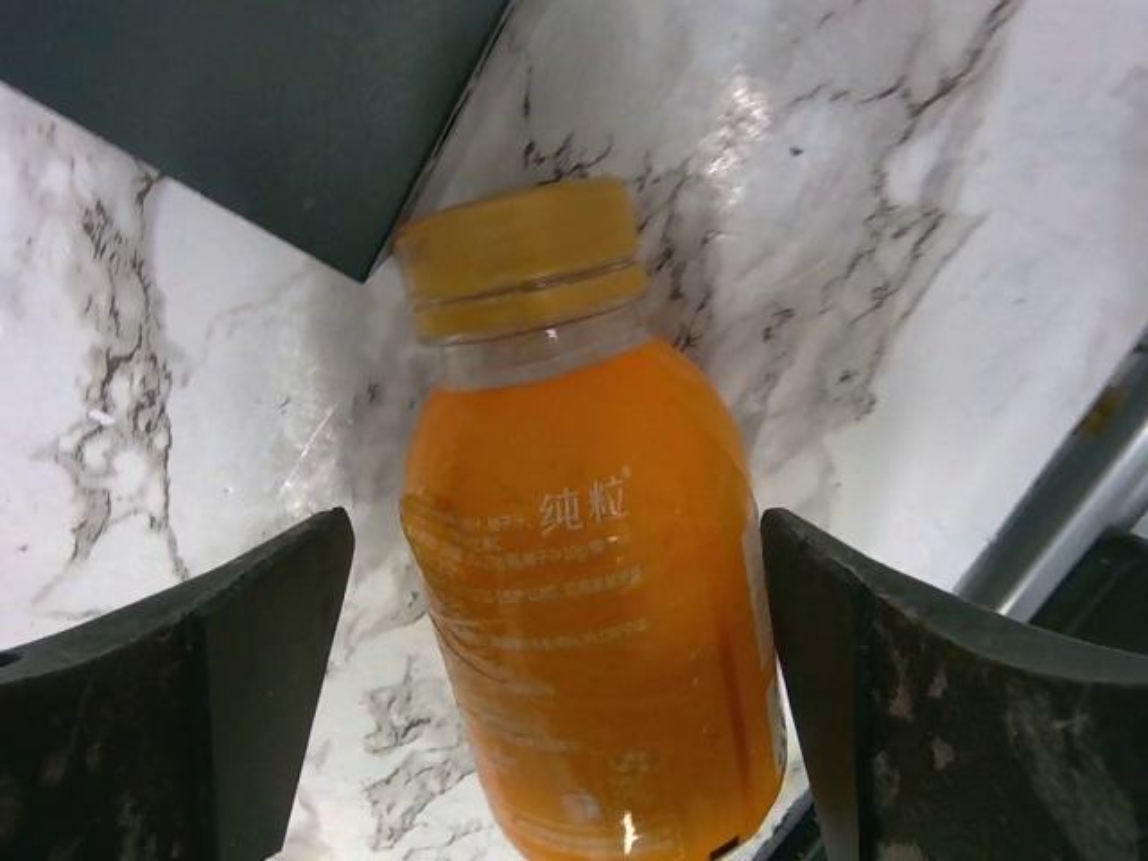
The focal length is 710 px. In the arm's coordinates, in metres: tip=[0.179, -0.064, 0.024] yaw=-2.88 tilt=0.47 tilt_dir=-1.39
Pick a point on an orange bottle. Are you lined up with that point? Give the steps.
Orange bottle: pixel (580, 515)
Where the gripper would land: (552, 527)
Offset right in the image ≈ 0.005 m
Offset up in the image ≈ 0.023 m
Image right, in the arm's axes = (cos(yaw), sin(yaw)) = (cos(-2.88), sin(-2.88)) = (-0.966, -0.259)
Image up, in the arm's axes = (-sin(yaw), cos(yaw)) = (0.259, -0.966)
Move = offset right · image right + offset up · image up = 0.005 · (-0.966, -0.259) + 0.023 · (0.259, -0.966) = (0.001, -0.024) m
New position = tip + move = (0.179, -0.064) + (0.001, -0.024) = (0.180, -0.088) m
Length of the move = √(0.001² + (-0.024)²) = 0.024 m
Lined up (within 0.02 m)? 0.024 ≥ 0.02, so no
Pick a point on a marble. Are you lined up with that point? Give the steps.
Marble: pixel (890, 192)
Where the gripper would land: (552, 527)
Offset right in the image ≈ 0.069 m
Offset up in the image ≈ 0.065 m
Image right, in the arm's axes = (cos(yaw), sin(yaw)) = (cos(-2.88), sin(-2.88)) = (-0.966, -0.259)
Image up, in the arm's axes = (-sin(yaw), cos(yaw)) = (0.259, -0.966)
Move = offset right · image right + offset up · image up = 0.069 · (-0.966, -0.259) + 0.065 · (0.259, -0.966) = (-0.050, -0.081) m
New position = tip + move = (0.179, -0.064) + (-0.050, -0.081) = (0.129, -0.145) m
Length of the move = √((-0.050)² + (-0.081)²) = 0.095 m
Lined up (within 0.02 m)? 0.095 ≥ 0.02, so no
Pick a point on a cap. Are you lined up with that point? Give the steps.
Cap: pixel (531, 259)
Where the gripper would land: (552, 527)
Offset right in the image ≈ -0.001 m
Offset up in the image ≈ 0.058 m
Image right, in the arm's axes = (cos(yaw), sin(yaw)) = (cos(-2.88), sin(-2.88)) = (-0.966, -0.259)
Image up, in the arm's axes = (-sin(yaw), cos(yaw)) = (0.259, -0.966)
Move = offset right · image right + offset up · image up = -0.001 · (-0.966, -0.259) + 0.058 · (0.259, -0.966) = (0.016, -0.056) m
New position = tip + move = (0.179, -0.064) + (0.016, -0.056) = (0.195, -0.120) m
Length of the move = √(0.016² + (-0.056)²) = 0.058 m
Lined up (within 0.02 m)? 0.058 ≥ 0.02, so no
